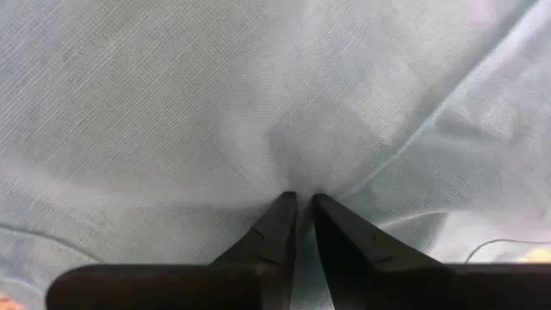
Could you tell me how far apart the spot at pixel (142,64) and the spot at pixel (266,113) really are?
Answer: 3.4 cm
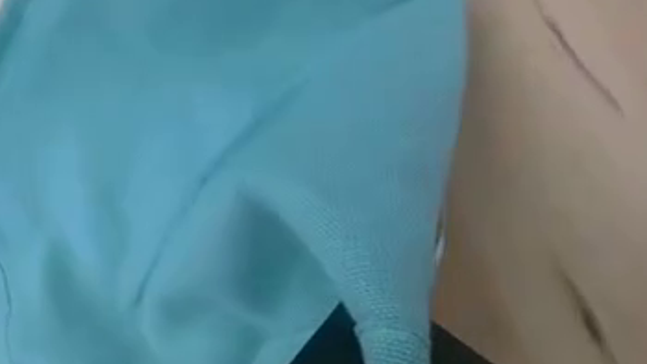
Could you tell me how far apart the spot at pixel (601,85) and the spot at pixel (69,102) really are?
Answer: 18.9 cm
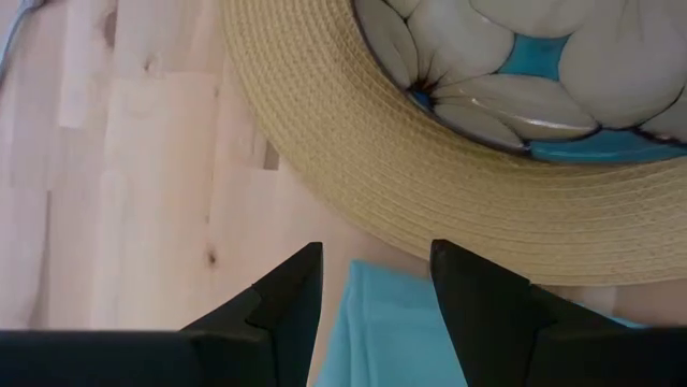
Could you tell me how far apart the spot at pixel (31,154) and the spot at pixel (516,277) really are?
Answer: 32.9 cm
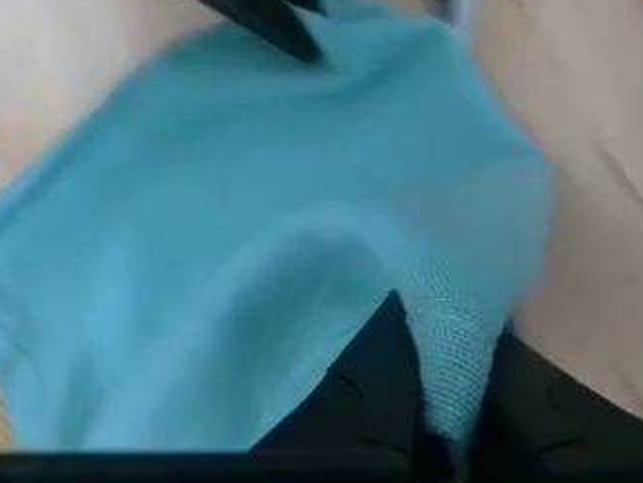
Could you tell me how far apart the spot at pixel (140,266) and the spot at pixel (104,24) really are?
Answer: 10.7 cm
